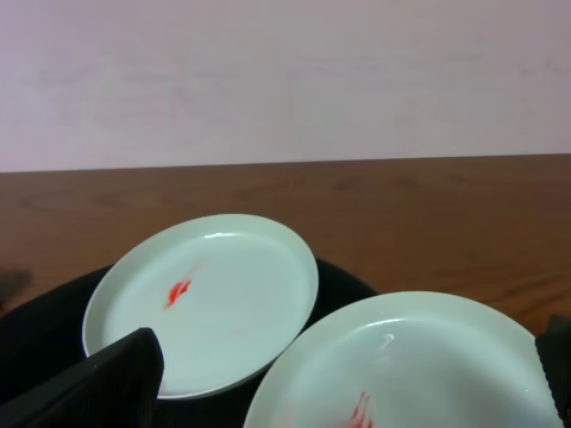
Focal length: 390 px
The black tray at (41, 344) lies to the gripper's left.
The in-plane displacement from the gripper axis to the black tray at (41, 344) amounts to 239 millimetres to the left and 151 millimetres down.
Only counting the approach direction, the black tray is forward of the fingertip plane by 160 millimetres.
